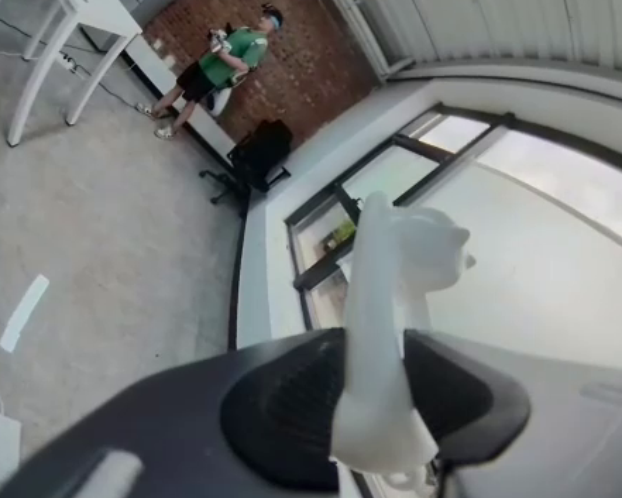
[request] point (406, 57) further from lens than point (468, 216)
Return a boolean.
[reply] True
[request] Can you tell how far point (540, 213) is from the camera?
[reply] Around 2 ft
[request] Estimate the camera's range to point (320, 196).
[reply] Around 7 ft
